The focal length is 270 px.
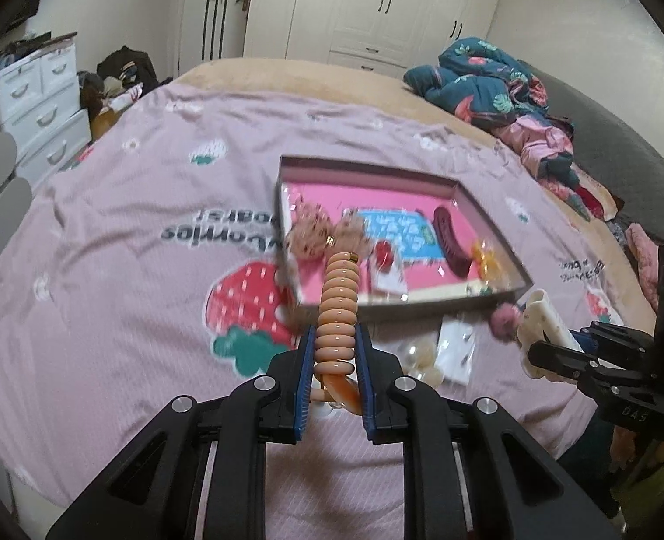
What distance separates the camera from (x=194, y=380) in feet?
0.55

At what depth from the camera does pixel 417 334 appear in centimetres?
23.8

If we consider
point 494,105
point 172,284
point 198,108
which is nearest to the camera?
point 172,284

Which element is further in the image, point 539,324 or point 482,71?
point 482,71

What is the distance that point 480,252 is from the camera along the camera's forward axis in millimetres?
327

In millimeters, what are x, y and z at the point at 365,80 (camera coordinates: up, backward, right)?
(945, -1095, 166)

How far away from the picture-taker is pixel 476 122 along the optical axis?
0.98 metres

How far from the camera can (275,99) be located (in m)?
0.55

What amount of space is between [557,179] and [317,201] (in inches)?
39.72

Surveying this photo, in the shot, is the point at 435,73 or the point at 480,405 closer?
the point at 480,405

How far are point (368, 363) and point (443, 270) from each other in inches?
9.85

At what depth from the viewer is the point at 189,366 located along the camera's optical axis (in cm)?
17.3

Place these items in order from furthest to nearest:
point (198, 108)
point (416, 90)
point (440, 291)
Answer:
point (416, 90)
point (198, 108)
point (440, 291)

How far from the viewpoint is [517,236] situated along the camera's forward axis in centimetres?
39.8

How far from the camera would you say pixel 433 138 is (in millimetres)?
592

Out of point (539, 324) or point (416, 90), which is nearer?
point (539, 324)

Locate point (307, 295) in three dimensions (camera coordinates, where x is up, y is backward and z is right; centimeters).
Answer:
(-2.3, -24.3, -2.2)

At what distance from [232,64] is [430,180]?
3.841 feet

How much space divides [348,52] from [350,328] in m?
2.76

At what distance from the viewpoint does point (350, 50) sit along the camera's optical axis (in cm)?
191.2

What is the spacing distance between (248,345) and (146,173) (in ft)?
0.93

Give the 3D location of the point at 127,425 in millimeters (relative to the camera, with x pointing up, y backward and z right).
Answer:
(-114, -128, -150)

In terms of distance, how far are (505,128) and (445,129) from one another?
0.58m
